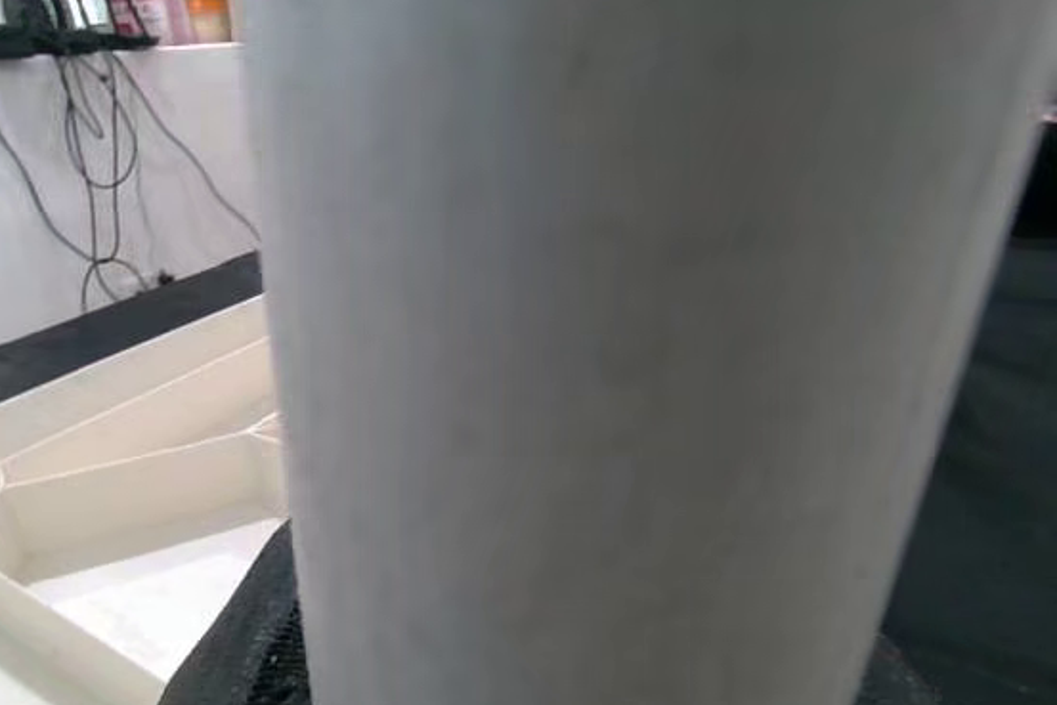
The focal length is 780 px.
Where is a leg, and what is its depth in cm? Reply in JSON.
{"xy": [637, 407], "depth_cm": 4.4}
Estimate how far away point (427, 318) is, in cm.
4.5
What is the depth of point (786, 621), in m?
0.052
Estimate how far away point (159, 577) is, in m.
0.275
